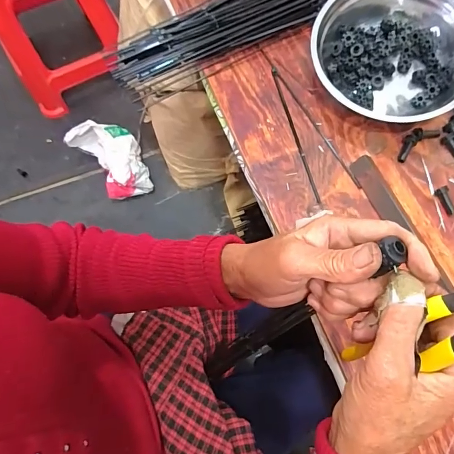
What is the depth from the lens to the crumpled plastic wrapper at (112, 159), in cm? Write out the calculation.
Opposite edges: (85, 121), (144, 194)
Real span across the view: about 31.6 cm
Span in pixels = sqrt((144 - 85)^2 + (194 - 121)^2) = 94 px
Focal length: about 370 px
Distance from the camera = focal length * real span / span in pixels = 370 * 31.6 / 94 = 124.4 cm
